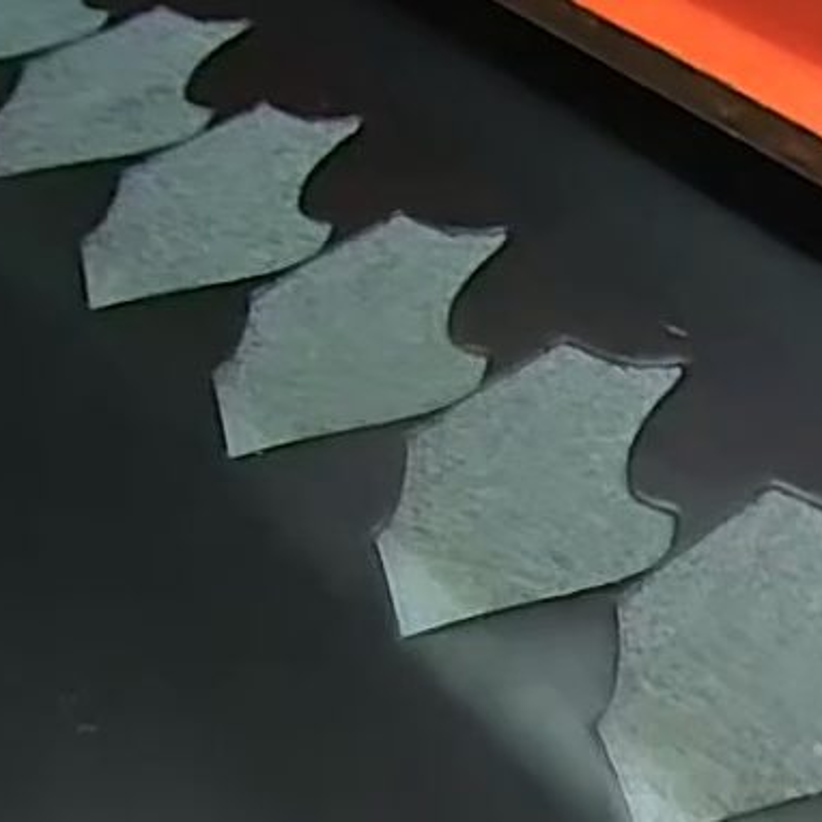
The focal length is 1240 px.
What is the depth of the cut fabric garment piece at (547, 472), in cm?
46.8
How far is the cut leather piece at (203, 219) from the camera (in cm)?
55.9
